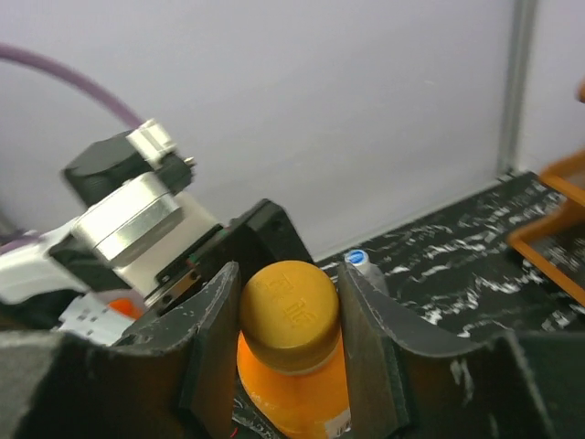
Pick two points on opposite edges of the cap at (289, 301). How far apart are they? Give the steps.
Real size ≈ 4.0 cm
Opposite edges: (289, 261), (289, 373)
Size in the image = 373 − 261 = 112 px
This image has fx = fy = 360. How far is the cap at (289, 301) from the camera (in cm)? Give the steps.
Depth = focal length × real size / size in the image = 360 × 4.0 / 112 = 12.9 cm
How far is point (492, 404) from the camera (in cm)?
3.7
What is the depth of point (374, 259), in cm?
77.0
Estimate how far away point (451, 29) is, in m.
0.655
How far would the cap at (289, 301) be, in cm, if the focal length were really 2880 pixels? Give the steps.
Depth = focal length × real size / size in the image = 2880 × 4.0 / 112 = 102.9 cm
